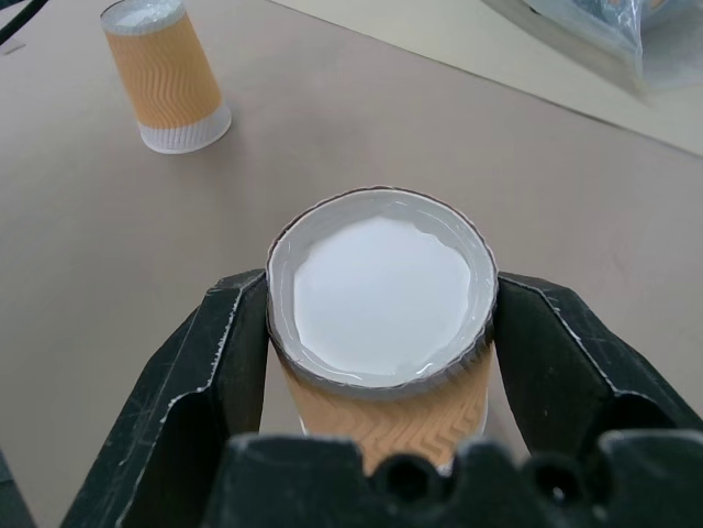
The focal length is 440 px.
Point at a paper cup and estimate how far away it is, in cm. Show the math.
Location: (381, 275)
Endpoints: (270, 331), (490, 326)
Size in pixels = sqrt((490 - 270)^2 + (331 - 326)^2) = 220 px
True size ≈ 4.7 cm
Distance from the camera = focal length * true size / size in pixels = 440 * 4.7 / 220 = 9.4 cm
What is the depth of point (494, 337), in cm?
9.9
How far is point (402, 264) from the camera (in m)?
0.10
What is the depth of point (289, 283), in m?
0.10
